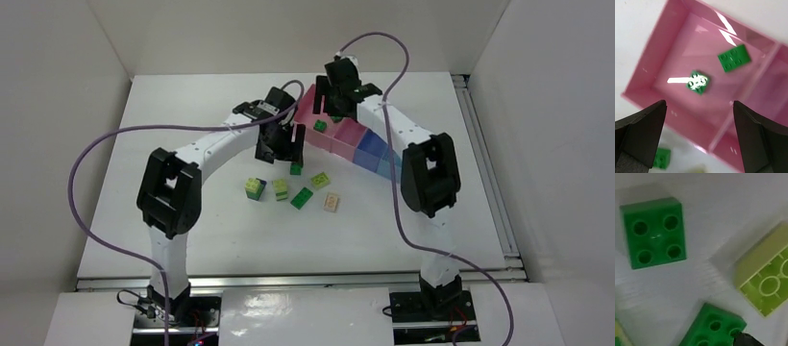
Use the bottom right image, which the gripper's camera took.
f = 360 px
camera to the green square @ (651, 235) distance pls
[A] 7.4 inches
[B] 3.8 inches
A
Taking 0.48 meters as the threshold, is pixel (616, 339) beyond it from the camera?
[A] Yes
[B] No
B
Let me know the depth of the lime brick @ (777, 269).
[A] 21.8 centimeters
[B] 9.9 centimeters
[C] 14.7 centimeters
A
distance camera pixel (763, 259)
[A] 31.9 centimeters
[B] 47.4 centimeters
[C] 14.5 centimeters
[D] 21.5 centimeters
D
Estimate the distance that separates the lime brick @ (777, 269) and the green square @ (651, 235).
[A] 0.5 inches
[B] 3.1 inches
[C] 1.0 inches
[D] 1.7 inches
B
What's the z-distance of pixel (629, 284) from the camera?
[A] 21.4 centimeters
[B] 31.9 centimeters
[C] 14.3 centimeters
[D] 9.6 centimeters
A
